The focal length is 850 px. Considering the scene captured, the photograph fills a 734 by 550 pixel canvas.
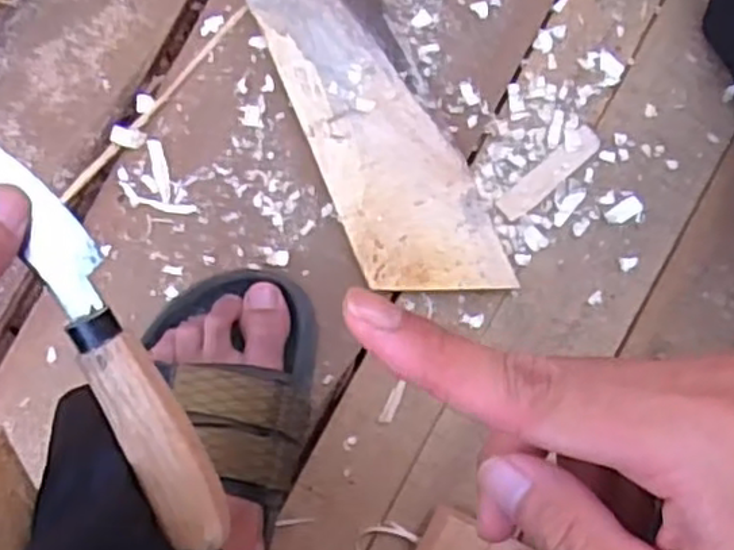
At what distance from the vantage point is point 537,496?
9.00 inches

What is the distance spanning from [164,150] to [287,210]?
0.09m

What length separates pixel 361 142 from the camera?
53.0cm

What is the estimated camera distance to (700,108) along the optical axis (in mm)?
566

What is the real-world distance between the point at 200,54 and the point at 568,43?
240 millimetres

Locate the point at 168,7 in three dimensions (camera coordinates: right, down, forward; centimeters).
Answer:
(-12.3, -16.6, 54.5)

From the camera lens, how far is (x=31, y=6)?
535 millimetres

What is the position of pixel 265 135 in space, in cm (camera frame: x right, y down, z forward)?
(-6.4, -8.8, 54.6)

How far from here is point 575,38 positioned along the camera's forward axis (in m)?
0.57

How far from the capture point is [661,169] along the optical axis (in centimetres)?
56.3

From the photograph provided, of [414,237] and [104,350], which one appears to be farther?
[414,237]

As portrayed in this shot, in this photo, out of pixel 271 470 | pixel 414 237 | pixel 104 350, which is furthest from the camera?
pixel 414 237

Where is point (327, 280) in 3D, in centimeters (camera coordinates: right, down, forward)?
(-2.5, 0.4, 54.6)

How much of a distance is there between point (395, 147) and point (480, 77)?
0.08 m

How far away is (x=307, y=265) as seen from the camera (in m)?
0.55

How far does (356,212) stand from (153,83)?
15.2 cm

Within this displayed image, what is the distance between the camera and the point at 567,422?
199mm

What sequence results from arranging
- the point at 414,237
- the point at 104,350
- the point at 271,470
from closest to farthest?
the point at 104,350, the point at 271,470, the point at 414,237

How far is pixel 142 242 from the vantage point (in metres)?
0.54

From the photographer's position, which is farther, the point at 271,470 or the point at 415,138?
the point at 415,138

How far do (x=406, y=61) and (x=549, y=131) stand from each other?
0.11 m

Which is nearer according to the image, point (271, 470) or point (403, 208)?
point (271, 470)

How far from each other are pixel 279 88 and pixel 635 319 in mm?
278
